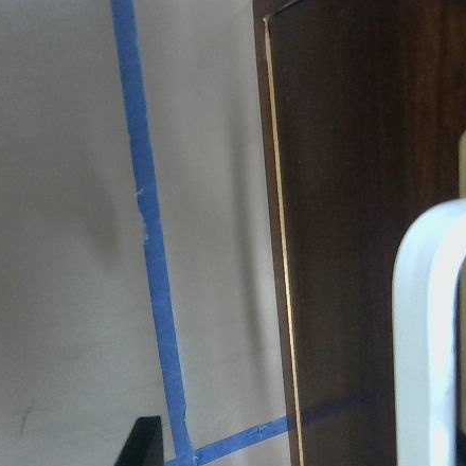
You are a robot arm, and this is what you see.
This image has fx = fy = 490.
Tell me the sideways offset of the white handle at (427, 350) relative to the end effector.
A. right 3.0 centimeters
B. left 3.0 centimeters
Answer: A.
